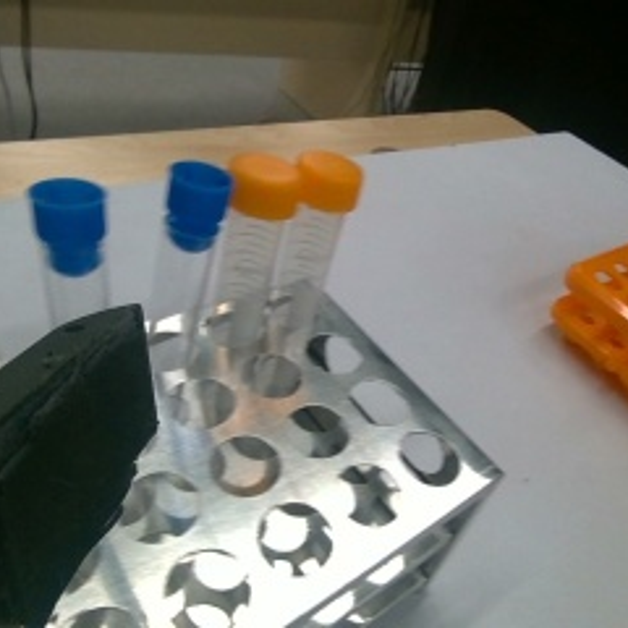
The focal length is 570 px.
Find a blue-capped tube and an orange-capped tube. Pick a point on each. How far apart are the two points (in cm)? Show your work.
Blue-capped tube: at (64, 200), depth ≈ 12.5 cm
Orange-capped tube: at (265, 176), depth ≈ 15.0 cm
Offset in the image plane ≈ 4.1 cm
Depth offset = 15.0 − 12.5 = 2.5 cm
Straight-line distance = √(offset in the image plane² + depth offset²) = √(4.1² + 2.5²) = 4.8 cm
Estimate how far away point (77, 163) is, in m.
0.402
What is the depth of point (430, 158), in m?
0.508
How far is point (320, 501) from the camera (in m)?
0.145
